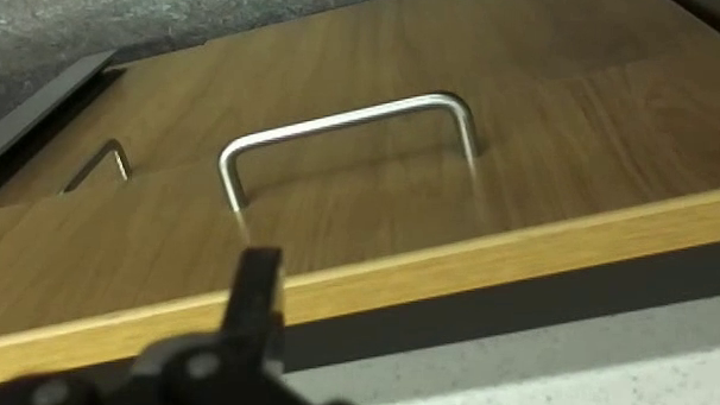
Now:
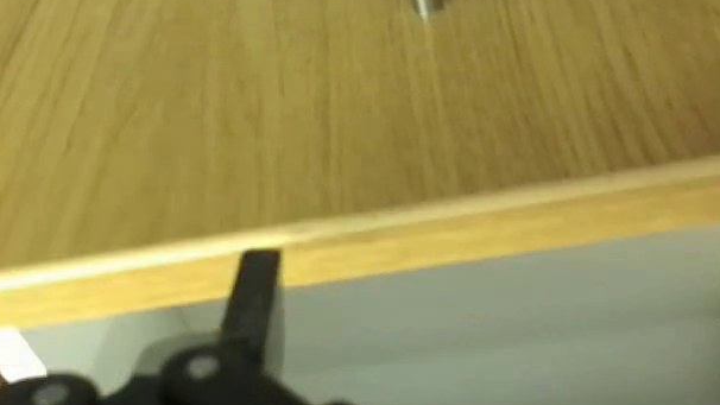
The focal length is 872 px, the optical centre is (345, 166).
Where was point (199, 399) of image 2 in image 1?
on the gripper
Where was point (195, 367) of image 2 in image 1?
on the gripper
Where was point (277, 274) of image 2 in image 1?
on the gripper
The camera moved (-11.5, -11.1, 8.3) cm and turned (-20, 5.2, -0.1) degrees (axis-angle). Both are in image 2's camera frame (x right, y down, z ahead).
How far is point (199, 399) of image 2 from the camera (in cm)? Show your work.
Same point in image 1: it moves with the camera, so can't triangulate
Depth by eye ~ 10.8 cm
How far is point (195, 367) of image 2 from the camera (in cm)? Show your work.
Same point in image 1: it moves with the camera, so can't triangulate
Depth by eye ~ 11.5 cm
